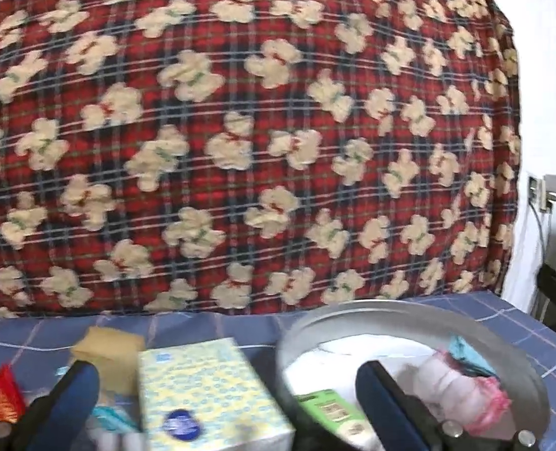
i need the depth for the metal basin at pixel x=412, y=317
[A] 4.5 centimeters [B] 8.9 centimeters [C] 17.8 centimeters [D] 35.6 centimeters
D
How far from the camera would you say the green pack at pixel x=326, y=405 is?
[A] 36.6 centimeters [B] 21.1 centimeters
B
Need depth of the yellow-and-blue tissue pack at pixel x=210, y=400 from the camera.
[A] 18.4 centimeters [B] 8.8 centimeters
A
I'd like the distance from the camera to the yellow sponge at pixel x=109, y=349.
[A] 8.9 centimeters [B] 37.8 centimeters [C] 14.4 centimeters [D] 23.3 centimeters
D
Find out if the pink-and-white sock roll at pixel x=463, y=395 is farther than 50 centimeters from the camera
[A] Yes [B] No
B
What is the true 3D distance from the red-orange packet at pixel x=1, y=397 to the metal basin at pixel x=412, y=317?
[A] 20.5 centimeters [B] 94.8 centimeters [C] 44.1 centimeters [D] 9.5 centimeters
C
